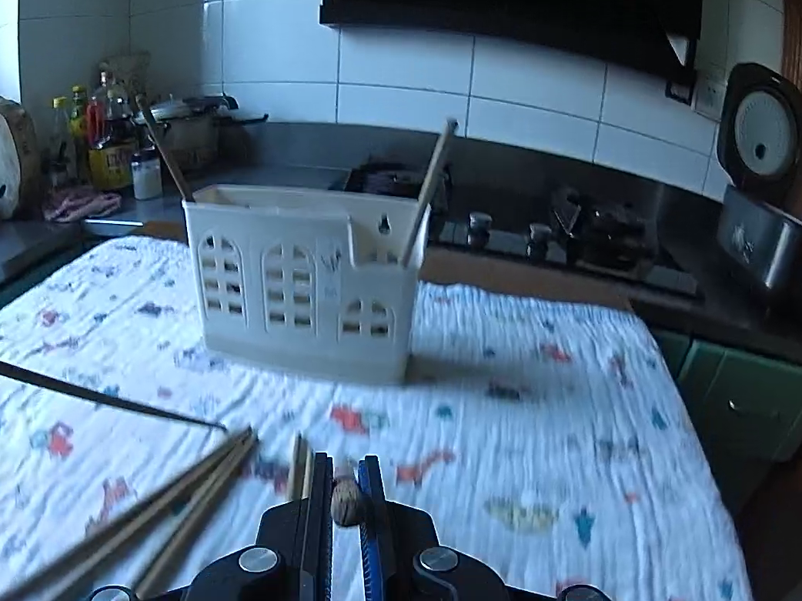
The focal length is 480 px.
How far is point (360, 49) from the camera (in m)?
0.994
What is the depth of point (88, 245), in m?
0.852
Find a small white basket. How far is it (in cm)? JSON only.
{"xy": [303, 287], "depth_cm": 36.2}
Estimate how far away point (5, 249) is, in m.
0.716
